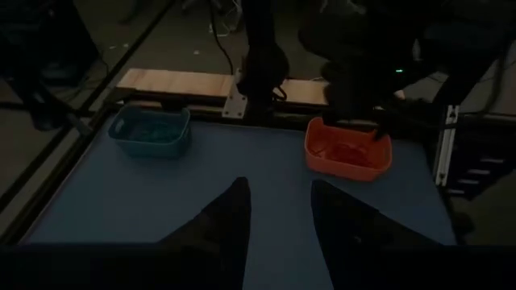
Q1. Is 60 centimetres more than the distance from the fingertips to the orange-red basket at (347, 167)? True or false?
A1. True.

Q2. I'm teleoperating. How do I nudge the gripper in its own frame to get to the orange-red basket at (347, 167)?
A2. Right 14.6 centimetres, down 14.1 centimetres, forward 33.6 centimetres.

